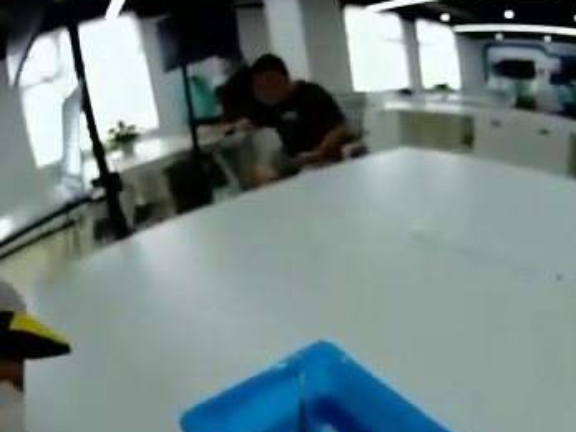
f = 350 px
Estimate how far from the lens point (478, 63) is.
approx. 5.29 m
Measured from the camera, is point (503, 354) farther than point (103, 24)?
nope
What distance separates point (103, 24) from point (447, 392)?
approx. 4.40 m
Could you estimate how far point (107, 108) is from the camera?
approx. 3.45 m
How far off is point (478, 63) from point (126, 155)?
approx. 5.86 m
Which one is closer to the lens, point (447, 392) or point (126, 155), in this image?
point (447, 392)
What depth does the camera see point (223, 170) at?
approx. 2.31 m
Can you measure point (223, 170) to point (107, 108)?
approx. 2.17 m
